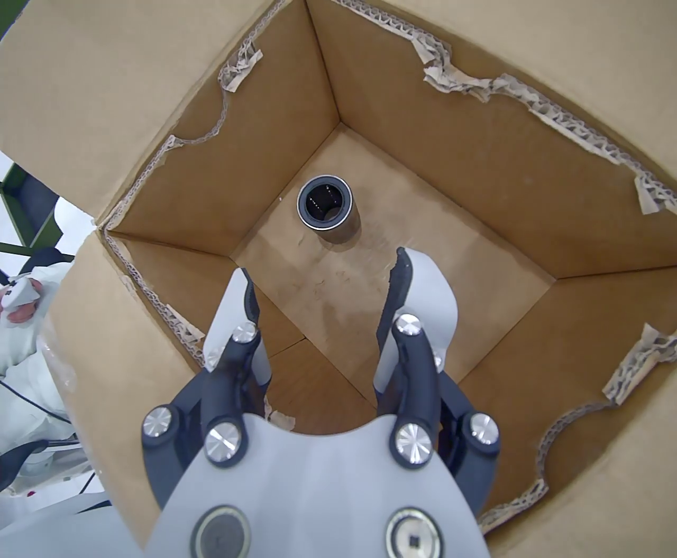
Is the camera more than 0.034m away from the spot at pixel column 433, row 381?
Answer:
Yes.
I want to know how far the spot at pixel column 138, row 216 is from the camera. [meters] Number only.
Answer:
0.186
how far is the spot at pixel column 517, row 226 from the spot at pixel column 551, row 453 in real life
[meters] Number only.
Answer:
0.170
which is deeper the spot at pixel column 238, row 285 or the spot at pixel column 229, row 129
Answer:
spot at pixel column 229, row 129
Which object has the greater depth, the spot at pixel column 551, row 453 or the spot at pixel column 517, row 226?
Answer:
spot at pixel column 517, row 226
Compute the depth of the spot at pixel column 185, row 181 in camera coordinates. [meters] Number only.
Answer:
0.198
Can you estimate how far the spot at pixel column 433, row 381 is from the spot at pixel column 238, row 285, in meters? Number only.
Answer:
0.081
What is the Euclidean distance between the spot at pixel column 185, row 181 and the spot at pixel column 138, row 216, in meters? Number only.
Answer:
0.044
